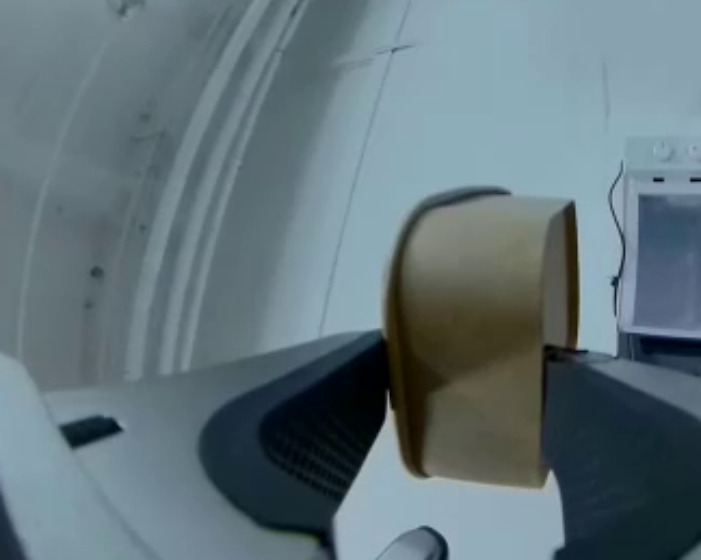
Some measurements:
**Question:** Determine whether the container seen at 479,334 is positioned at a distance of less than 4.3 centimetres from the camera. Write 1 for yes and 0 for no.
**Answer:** 0

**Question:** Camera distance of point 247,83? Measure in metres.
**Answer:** roughly 1.751 metres

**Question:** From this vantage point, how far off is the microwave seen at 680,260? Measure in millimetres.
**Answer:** roughly 488 millimetres

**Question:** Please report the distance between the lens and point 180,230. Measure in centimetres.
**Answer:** roughly 178.3 centimetres

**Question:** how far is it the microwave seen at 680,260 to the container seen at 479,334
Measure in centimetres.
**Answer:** roughly 76.3 centimetres

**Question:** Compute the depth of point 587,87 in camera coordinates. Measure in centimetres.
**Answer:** roughly 83.7 centimetres

